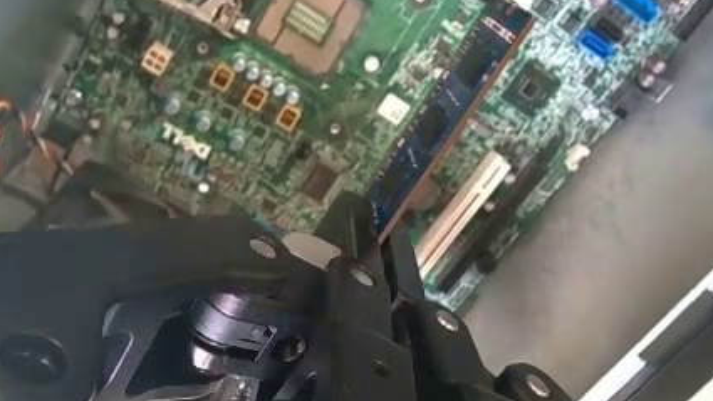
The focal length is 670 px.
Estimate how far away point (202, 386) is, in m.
0.11
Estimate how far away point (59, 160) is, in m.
0.31
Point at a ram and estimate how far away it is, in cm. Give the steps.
Position in the image: (453, 106)
Edges: (375, 217), (516, 5)
Span in the image = √((516 - 375)² + (217 - 5)²) = 255 px
True span ≈ 5.4 cm
Depth = focal length × true span / span in the image = 670 × 5.4 / 255 = 14.2 cm
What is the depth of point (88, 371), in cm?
7.2
